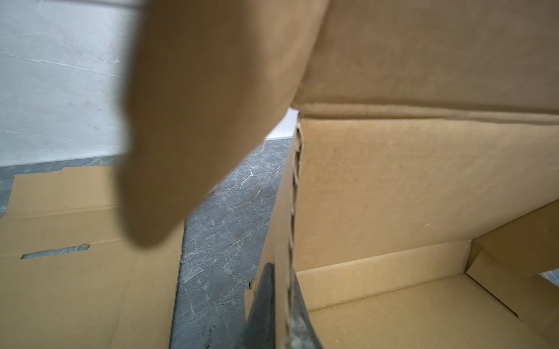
Input: Roughly how far is the point at (105, 255) from the point at (138, 283) in the actual scene? Reply in plain English.
Output: ~55 mm
Input: Measure how far the point at (218, 259) and the point at (470, 156) are from each other. Reply in plain English.
Output: Best guess: 234 mm.
Input: Say whether the point at (276, 277) sits closer to the lens than the point at (105, 30) does. True or false?
Output: true
Input: Tell me the distance from the viewpoint to the point at (470, 156). Reply in plain English.
Output: 87 mm.
Input: depth from camera for the point at (105, 255)
Reply in plain English.
Output: The depth is 214 mm.
Input: Work out which of the point at (490, 157) and the point at (138, 283) is closer to the camera. Reply in plain English.
Output: The point at (490, 157) is nearer the lens.
Input: Depth of the point at (218, 259) from the viewer? Reply in plain English.
Output: Roughly 226 mm.
Input: Compute the norm of the vector from the point at (105, 30) to the point at (276, 277). Reply in plain English.
Output: Somewhere around 405 mm.
